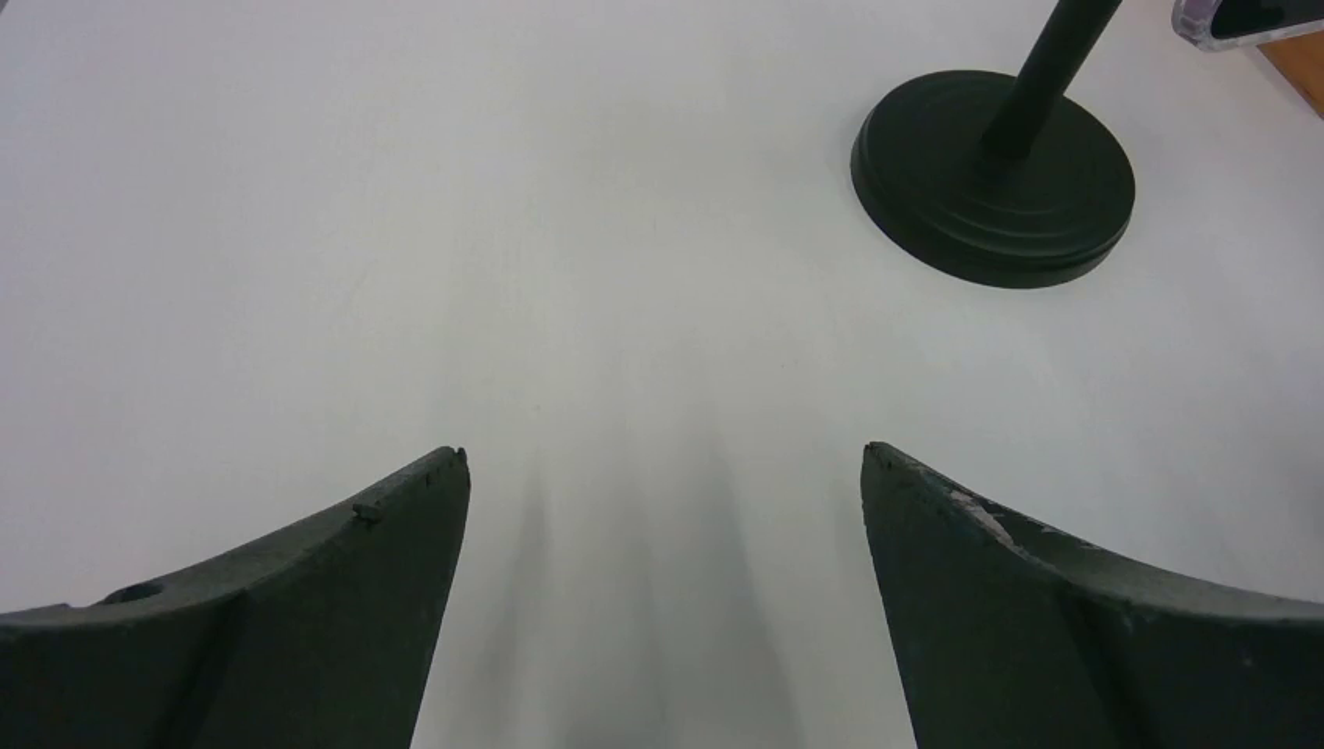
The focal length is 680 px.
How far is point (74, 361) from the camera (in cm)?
22.8
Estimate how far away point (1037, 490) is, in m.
0.215
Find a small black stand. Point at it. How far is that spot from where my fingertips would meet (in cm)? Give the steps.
Where the fingertips would meet: pixel (663, 461), depth ≈ 14.9 cm
Small black stand: pixel (990, 167), depth ≈ 26.6 cm
Ahead = object depth − fingertip depth = 26.6 − 14.9 = 11.7 cm
Right of the fingertips ≈ 12.8 cm
Down from the fingertips ≈ -10.2 cm
Total distance = √(ahead² + right² + down²) = √(11.7² + 12.8² + (-10.2)²) = 20.1 cm
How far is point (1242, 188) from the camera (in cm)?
28.9
